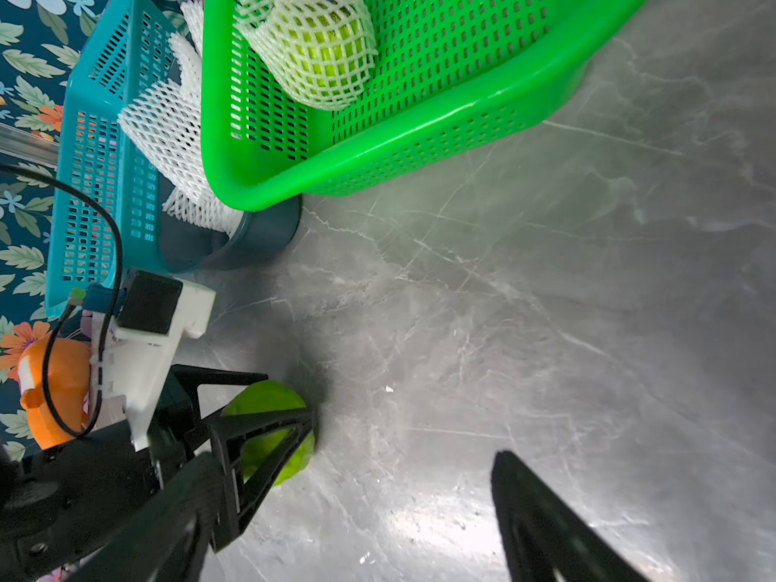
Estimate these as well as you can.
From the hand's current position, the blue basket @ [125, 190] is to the left.
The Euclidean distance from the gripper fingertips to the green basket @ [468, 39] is 25 cm.
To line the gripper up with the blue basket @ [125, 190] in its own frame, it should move 22 cm left and 2 cm up.
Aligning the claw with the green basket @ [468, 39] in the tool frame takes 8 cm right and 13 cm up.
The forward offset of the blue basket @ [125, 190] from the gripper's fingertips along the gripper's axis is 26 cm.
